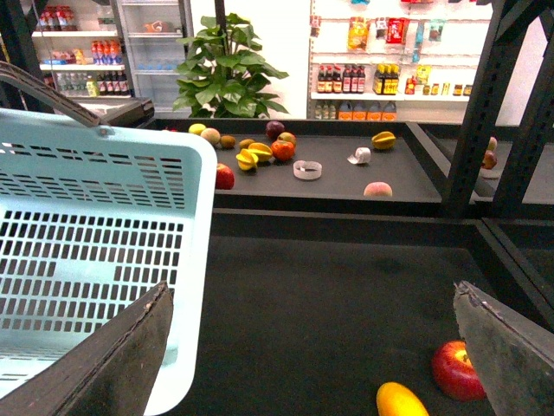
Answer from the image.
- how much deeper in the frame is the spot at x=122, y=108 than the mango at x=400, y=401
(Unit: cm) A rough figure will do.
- roughly 97 centimeters
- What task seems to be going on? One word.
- sorting
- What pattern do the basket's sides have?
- grid of rectangular holes
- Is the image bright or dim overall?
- bright and clear
